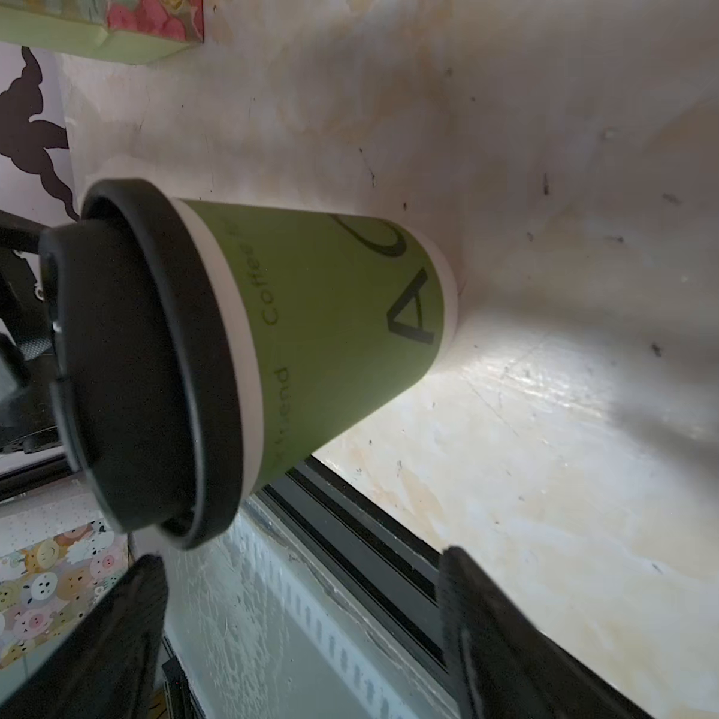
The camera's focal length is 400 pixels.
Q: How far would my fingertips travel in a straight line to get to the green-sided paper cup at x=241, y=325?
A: 0.055 meters
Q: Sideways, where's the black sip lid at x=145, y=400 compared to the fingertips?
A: Left 0.031 meters
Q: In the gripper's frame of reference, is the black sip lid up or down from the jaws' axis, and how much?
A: Up 0.039 meters
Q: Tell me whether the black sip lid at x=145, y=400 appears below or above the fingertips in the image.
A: Above
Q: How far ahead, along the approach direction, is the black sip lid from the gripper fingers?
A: 0.009 meters
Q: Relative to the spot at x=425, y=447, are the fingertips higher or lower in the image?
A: Lower
